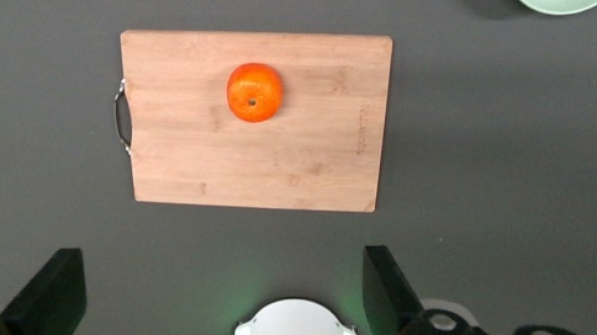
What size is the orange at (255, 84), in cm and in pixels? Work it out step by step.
True size ≈ 6.9 cm
Edges: (255, 63), (255, 122)
Apparent size = 122 - 63 = 59 px
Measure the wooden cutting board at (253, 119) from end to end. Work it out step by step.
True size ≈ 32.3 cm
Edges: (131, 116), (382, 124)
Apparent size = √((382 - 131)² + (124 - 116)²) = 251 px
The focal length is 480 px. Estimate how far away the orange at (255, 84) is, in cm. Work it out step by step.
Depth = focal length · true size / apparent size = 480 · 6.9 / 59 = 56.1 cm
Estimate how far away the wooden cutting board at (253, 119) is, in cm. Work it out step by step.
Depth = focal length · true size / apparent size = 480 · 32.3 / 251 = 61.8 cm
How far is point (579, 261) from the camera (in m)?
0.657
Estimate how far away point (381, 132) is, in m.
0.605
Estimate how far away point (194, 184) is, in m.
0.650
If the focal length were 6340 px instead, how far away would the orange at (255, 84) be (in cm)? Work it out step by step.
Depth = focal length · true size / apparent size = 6340 · 6.9 / 59 = 741.5 cm
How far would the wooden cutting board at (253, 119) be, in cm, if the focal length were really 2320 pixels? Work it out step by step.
Depth = focal length · true size / apparent size = 2320 · 32.3 / 251 = 298.5 cm
